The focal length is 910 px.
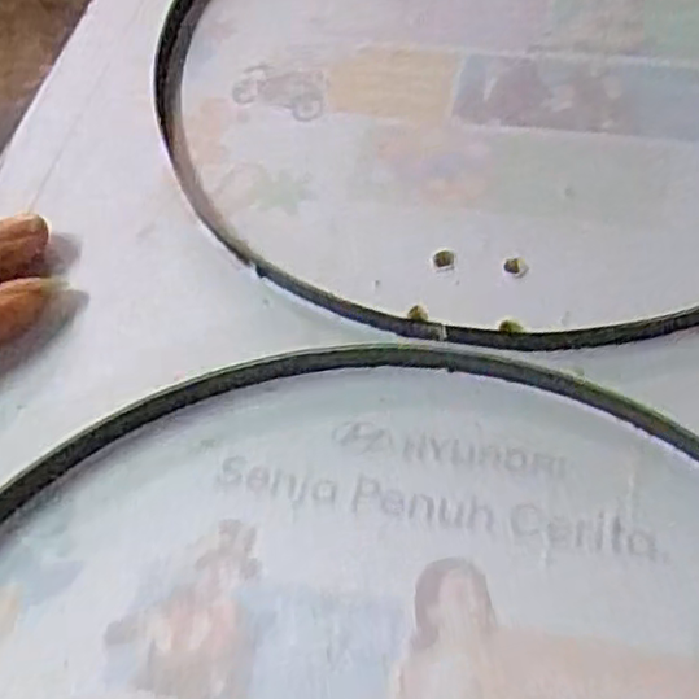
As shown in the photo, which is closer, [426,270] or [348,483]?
[348,483]

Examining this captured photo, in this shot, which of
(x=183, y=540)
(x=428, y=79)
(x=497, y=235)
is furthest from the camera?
(x=428, y=79)

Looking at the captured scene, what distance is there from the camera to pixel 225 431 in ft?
0.648

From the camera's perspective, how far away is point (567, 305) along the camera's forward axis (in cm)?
19.9

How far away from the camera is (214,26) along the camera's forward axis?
0.269 meters

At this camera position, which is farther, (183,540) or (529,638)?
(183,540)

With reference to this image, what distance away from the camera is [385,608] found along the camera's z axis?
17.1 cm

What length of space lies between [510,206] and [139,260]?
90 millimetres

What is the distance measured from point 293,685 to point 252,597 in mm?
19

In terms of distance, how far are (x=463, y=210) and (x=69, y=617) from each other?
124mm

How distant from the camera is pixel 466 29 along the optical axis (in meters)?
0.250

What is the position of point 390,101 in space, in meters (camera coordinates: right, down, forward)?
(0.011, -0.065, 0.241)

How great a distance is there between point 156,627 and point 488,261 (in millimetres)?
106

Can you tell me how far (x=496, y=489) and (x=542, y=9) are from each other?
0.470ft

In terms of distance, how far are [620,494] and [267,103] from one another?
0.462 ft

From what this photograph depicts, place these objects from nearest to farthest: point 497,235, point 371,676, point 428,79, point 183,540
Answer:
point 371,676 → point 183,540 → point 497,235 → point 428,79

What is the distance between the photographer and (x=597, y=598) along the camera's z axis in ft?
0.549

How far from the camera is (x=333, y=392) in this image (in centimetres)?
19.8

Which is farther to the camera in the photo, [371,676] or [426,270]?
[426,270]

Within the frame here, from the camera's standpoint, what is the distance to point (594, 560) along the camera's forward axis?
171 millimetres

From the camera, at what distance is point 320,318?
0.675 feet

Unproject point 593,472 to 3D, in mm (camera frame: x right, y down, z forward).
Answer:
(48, 24, 179)

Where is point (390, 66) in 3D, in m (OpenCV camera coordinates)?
(0.011, -0.076, 0.248)
